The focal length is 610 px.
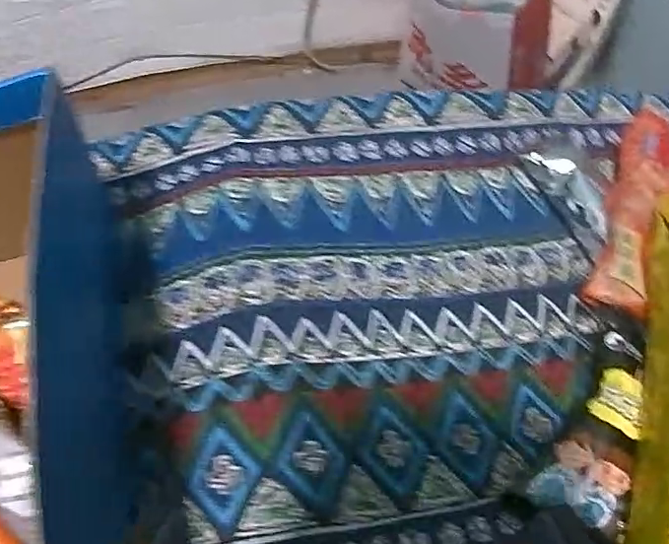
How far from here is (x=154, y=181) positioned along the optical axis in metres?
0.32

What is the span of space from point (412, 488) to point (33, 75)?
232 mm

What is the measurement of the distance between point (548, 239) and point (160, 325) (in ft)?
0.69

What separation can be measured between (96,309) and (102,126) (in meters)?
0.75

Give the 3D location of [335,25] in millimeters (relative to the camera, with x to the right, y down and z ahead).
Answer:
(-1, -392, 901)

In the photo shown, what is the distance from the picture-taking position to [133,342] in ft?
0.89

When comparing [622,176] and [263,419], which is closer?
[263,419]

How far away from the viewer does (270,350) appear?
25.6 centimetres

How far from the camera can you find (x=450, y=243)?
31.1 cm

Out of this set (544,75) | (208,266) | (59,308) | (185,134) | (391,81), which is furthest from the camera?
(391,81)

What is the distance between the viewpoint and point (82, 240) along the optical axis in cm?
22.9

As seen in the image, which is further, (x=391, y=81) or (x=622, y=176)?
(x=391, y=81)

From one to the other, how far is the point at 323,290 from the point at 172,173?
11.2cm

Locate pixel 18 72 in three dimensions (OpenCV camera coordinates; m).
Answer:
(-0.494, -0.328, 0.826)

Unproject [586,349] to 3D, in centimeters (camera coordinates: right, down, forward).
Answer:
(12.8, 3.7, 28.7)

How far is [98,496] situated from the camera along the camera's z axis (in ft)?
0.58

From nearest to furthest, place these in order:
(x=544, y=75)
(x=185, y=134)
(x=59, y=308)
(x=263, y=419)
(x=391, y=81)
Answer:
(x=59, y=308)
(x=263, y=419)
(x=185, y=134)
(x=544, y=75)
(x=391, y=81)

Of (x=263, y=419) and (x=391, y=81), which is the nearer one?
(x=263, y=419)

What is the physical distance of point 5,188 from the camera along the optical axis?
0.26 metres

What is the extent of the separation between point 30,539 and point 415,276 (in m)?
0.21

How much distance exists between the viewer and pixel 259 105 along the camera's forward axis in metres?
0.34

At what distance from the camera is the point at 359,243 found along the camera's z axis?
0.30 m

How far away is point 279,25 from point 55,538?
876mm
